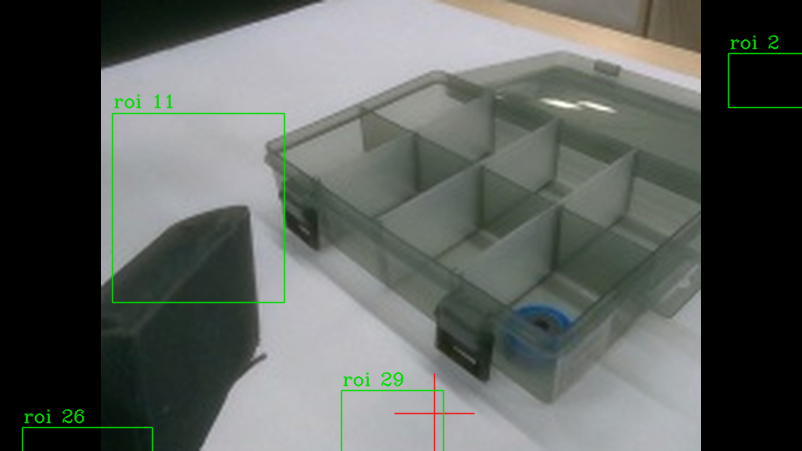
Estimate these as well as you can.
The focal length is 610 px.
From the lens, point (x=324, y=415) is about 9.5 inches away.
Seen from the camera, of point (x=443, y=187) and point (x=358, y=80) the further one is point (x=358, y=80).
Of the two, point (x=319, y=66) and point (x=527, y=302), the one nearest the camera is point (x=527, y=302).
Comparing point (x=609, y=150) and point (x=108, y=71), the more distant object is point (x=108, y=71).
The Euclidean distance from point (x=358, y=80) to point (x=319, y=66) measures 1.8 inches.
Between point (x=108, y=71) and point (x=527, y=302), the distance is 16.8 inches.
